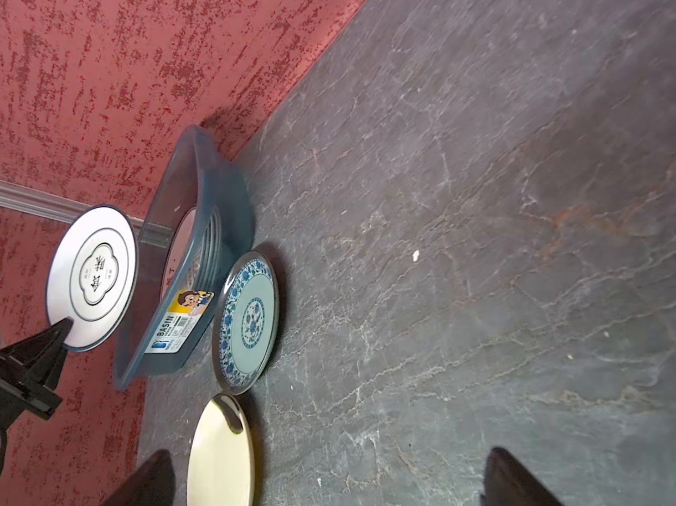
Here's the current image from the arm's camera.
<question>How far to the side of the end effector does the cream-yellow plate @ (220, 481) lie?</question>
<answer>4.3 inches to the left</answer>
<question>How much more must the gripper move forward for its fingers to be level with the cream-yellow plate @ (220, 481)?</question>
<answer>8.0 inches</answer>
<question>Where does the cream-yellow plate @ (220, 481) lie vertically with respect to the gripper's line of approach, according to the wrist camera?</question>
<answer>11.8 inches down</answer>
